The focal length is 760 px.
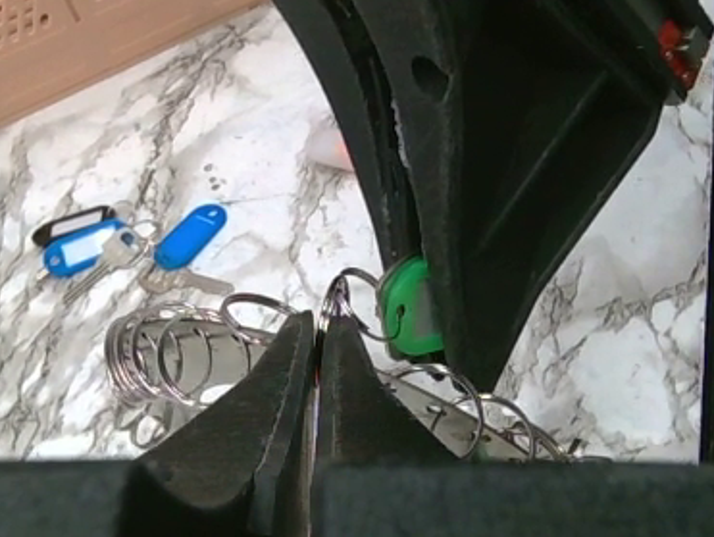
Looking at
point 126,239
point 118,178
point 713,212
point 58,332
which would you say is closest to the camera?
point 713,212

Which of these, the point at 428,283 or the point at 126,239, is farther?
the point at 126,239

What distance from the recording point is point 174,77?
51.1 centimetres

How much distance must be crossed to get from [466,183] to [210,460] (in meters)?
0.093

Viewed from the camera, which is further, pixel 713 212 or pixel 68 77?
pixel 68 77

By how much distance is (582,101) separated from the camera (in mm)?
159

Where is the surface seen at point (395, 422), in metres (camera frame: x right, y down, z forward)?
(0.005, 0.019, 0.093)

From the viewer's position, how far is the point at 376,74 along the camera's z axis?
6.05 inches

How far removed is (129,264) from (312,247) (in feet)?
0.327

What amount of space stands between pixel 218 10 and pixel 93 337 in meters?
0.275

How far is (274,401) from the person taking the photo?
0.100 m

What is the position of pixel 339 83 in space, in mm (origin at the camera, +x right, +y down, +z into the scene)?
(-4, -39, 160)

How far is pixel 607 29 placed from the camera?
0.481 feet

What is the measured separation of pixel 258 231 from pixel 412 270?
246 mm

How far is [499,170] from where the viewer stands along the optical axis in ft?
0.533

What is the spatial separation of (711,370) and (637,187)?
0.349 feet

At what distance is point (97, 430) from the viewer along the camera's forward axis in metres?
0.342

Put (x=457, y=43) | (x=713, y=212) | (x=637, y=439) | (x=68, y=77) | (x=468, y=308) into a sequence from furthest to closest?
(x=68, y=77) > (x=713, y=212) > (x=637, y=439) > (x=468, y=308) > (x=457, y=43)

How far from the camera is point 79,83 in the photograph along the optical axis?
1.699ft

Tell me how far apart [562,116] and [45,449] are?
0.281m

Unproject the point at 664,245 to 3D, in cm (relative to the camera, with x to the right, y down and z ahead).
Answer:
(14.4, -1.1, 35.1)

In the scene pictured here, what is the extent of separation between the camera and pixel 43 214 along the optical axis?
17.46 inches

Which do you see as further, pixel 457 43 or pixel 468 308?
pixel 468 308
